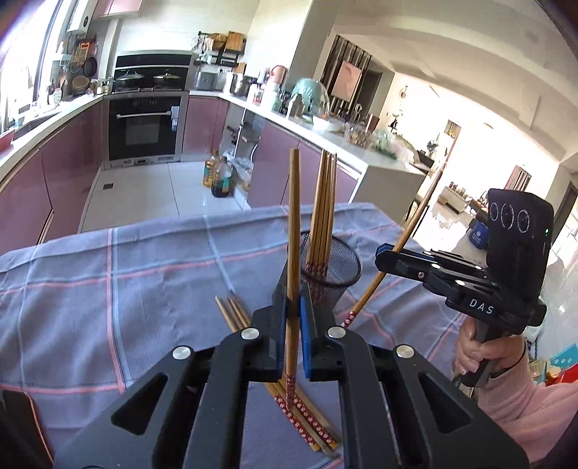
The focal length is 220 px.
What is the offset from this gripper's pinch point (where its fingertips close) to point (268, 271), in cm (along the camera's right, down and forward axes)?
(-3.4, 2.5, 20.0)

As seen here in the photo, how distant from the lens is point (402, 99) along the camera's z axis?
146.44 inches

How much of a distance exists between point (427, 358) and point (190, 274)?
0.376 metres

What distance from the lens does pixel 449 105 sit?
3.715 m

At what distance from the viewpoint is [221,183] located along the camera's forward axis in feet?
5.809

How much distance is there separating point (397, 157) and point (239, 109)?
131.9cm

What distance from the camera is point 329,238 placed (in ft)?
0.879

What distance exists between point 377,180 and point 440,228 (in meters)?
3.484

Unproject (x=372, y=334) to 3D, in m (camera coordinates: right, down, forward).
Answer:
(0.117, 0.148, 0.280)

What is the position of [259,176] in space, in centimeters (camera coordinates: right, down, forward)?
(-22.1, -38.1, 147.9)

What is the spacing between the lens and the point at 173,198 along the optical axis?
5.295 ft

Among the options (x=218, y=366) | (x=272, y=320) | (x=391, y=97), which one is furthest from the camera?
(x=391, y=97)

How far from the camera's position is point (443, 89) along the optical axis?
2772 mm

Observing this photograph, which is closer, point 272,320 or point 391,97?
point 272,320

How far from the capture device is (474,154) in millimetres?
3611

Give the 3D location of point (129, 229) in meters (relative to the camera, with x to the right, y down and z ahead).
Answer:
(-0.258, -0.003, 0.284)

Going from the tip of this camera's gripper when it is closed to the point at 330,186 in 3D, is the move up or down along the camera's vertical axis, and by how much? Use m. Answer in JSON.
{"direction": "up", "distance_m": 0.091}

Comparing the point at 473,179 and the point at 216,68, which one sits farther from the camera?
the point at 473,179

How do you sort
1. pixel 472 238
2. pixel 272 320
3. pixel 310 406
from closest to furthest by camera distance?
pixel 272 320, pixel 310 406, pixel 472 238

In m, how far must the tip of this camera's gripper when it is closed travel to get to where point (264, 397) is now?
0.148

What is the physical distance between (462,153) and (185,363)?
5.901 meters

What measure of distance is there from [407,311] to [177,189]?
1911mm

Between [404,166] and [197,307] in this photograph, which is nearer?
[197,307]

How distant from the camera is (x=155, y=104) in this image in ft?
5.164

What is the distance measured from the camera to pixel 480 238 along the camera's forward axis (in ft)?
8.550

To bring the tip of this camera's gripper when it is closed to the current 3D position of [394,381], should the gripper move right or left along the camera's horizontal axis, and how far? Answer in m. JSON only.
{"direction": "right", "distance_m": 0.035}

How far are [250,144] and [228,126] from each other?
0.438m
